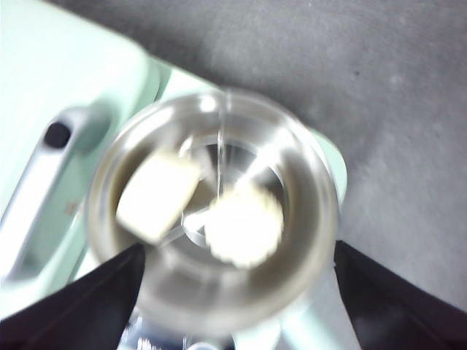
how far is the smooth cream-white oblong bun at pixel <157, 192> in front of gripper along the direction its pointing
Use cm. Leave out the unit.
9.5
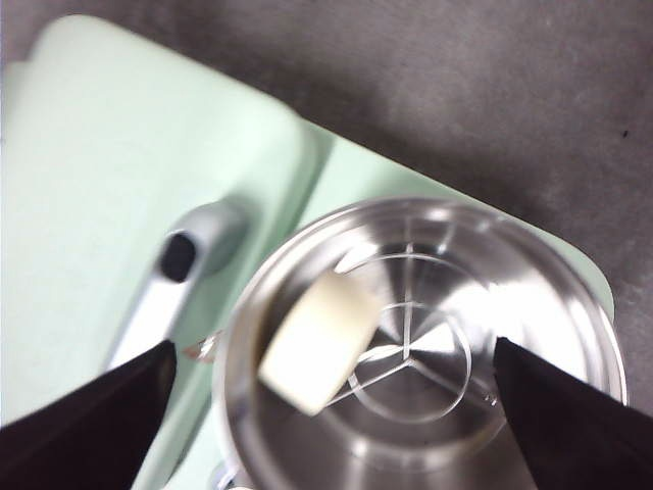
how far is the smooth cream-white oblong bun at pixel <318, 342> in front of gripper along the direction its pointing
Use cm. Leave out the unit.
5.9
